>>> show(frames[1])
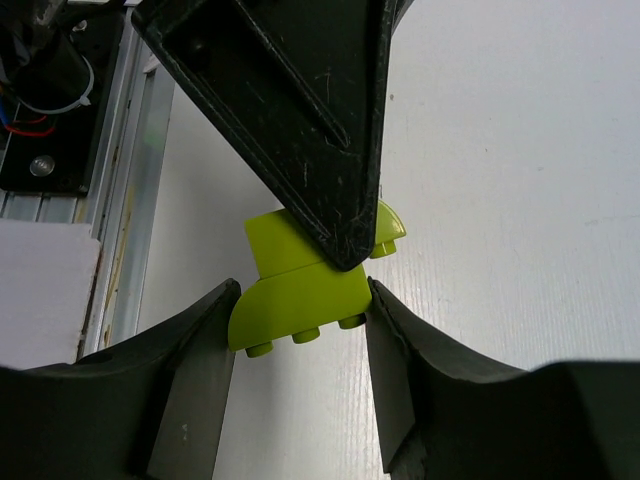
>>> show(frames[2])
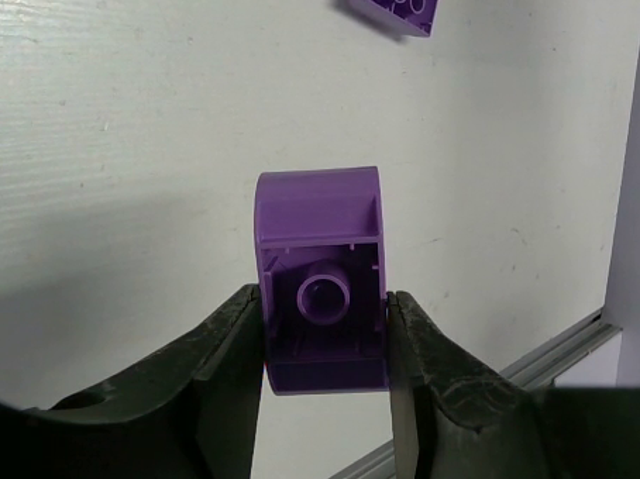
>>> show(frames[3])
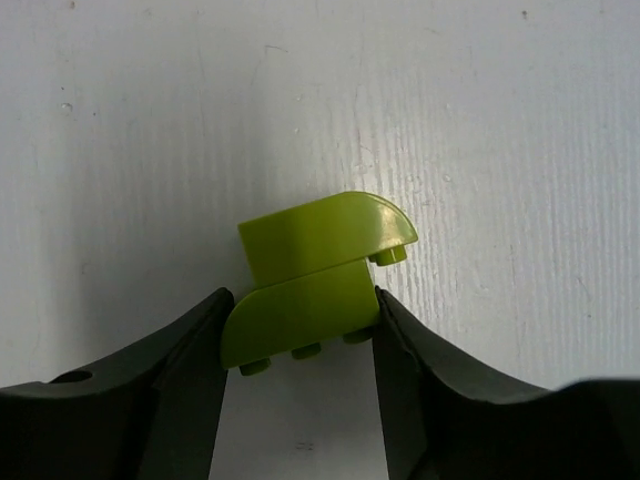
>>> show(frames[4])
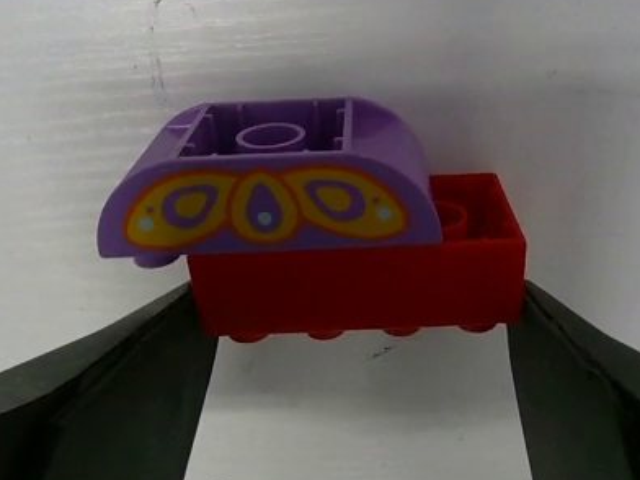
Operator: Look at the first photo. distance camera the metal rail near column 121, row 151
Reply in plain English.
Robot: Along the camera's viewing axis, the metal rail near column 121, row 151 is 14.2 inches out.
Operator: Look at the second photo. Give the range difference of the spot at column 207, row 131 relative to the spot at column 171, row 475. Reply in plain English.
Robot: The depth of the spot at column 207, row 131 minus the depth of the spot at column 171, row 475 comes out to 8.0 inches.
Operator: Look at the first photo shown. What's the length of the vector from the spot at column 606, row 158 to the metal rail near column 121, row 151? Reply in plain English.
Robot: The metal rail near column 121, row 151 lies at a distance from the spot at column 606, row 158 of about 17.9 inches.
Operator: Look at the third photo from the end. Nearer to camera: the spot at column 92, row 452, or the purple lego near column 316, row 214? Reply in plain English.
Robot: Comparing how far the spot at column 92, row 452 and the purple lego near column 316, row 214 are from the camera, the nearer is the spot at column 92, row 452.
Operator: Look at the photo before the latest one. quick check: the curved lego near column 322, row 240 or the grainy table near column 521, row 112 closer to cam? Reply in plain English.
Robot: Comparing the curved lego near column 322, row 240 and the grainy table near column 521, row 112, the smaller distance from the camera belongs to the curved lego.
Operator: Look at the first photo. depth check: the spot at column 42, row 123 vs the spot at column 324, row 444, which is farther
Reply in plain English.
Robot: Between the spot at column 42, row 123 and the spot at column 324, row 444, the object deeper in the scene is the spot at column 42, row 123.
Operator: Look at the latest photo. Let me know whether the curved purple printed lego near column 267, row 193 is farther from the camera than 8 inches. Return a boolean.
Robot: false
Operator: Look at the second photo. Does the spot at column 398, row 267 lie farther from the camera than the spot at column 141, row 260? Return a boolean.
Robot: true
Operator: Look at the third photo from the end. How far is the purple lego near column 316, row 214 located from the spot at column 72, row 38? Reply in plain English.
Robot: The Euclidean distance from the purple lego near column 316, row 214 to the spot at column 72, row 38 measures 6.0 inches.
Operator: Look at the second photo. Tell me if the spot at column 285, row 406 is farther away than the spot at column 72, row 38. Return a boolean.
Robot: true
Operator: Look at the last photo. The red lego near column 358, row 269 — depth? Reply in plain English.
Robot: The estimated depth of the red lego near column 358, row 269 from the camera is 4.8 inches.
